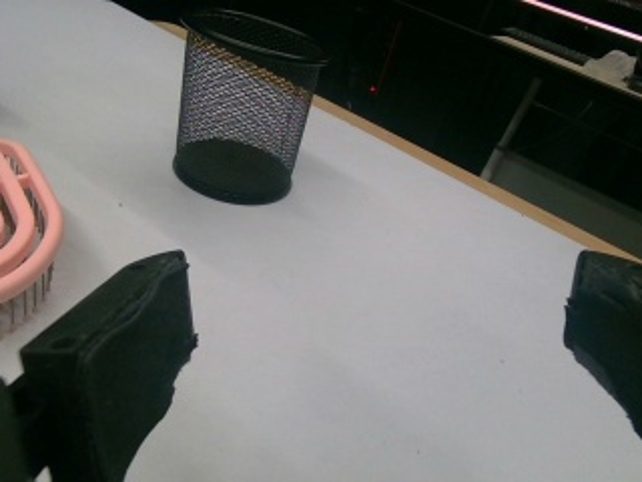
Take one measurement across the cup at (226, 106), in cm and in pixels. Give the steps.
Physical span ≈ 7.6 cm
Opposite edges: (181, 103), (307, 112)
Span in pixels = √((307 − 181)² + (112 − 103)²) = 126 px
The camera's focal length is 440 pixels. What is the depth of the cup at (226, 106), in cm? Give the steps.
Depth = focal length × physical span ÷ span in pixels = 440 × 7.6 ÷ 126 = 26.5 cm
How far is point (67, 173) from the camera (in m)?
0.26
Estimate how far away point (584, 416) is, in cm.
22.0
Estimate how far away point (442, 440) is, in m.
0.18
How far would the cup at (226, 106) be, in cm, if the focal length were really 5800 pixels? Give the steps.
Depth = focal length × physical span ÷ span in pixels = 5800 × 7.6 ÷ 126 = 349.8 cm
